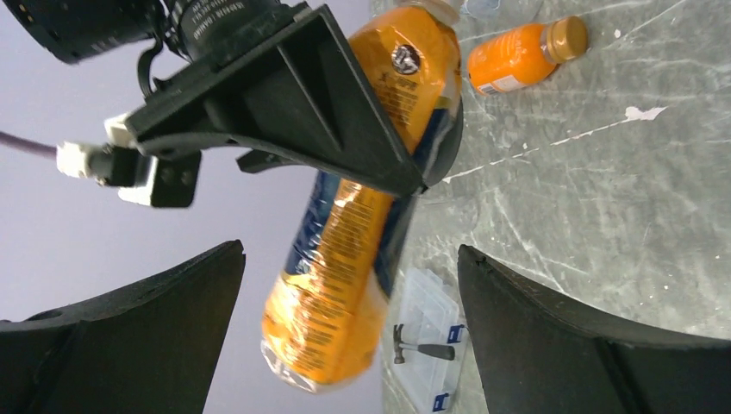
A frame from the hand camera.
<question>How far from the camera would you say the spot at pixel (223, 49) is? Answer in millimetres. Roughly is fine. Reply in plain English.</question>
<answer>Around 156mm.</answer>
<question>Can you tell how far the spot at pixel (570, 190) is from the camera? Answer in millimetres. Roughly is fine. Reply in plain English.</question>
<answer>Approximately 392mm.</answer>
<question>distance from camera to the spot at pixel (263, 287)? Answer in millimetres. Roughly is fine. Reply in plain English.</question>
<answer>762mm.</answer>
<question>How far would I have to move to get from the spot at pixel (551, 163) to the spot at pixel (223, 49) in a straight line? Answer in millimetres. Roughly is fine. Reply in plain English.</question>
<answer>It comes to 374mm.</answer>
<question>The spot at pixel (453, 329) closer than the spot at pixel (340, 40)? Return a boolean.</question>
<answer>false</answer>
